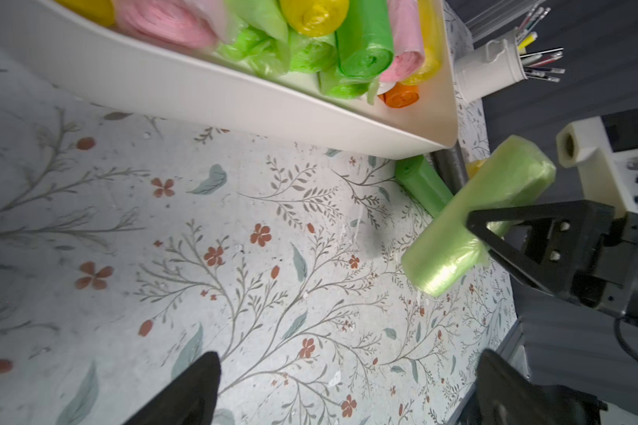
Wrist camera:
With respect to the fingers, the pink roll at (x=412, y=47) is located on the right.
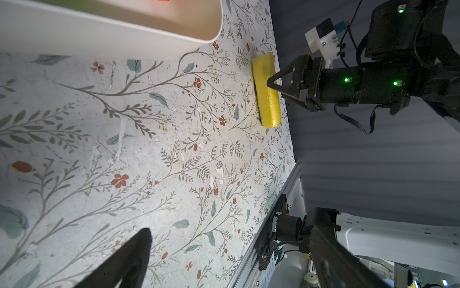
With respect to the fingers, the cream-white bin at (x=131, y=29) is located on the left.
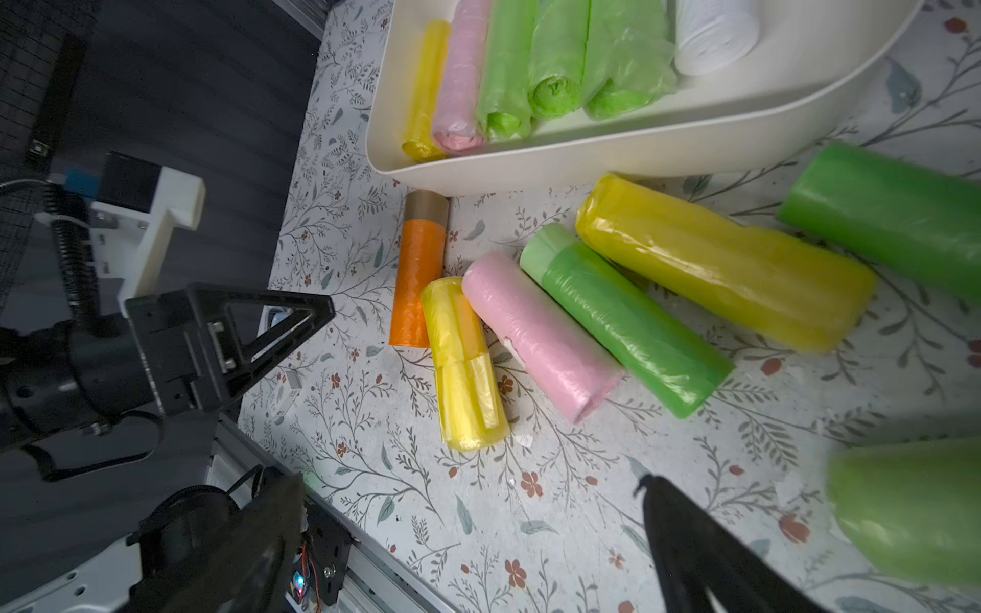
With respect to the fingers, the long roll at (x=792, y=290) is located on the right.
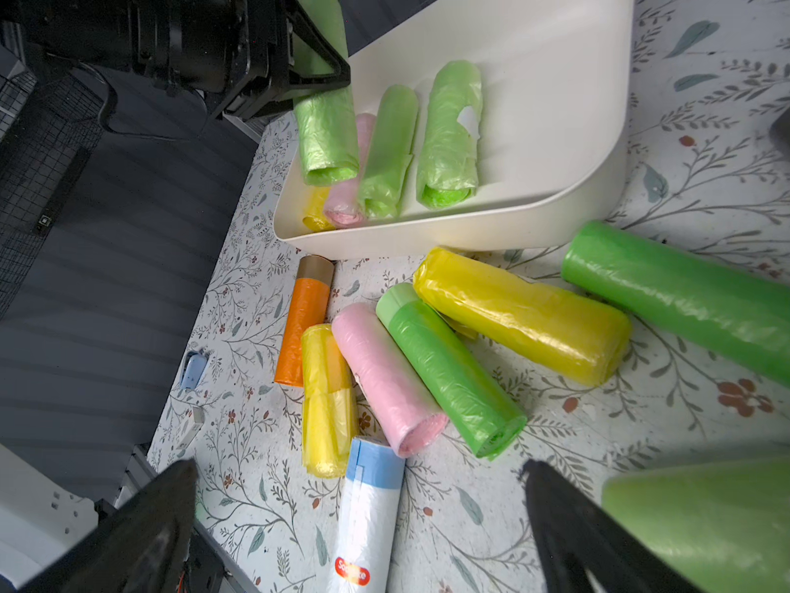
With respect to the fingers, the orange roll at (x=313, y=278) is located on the left.
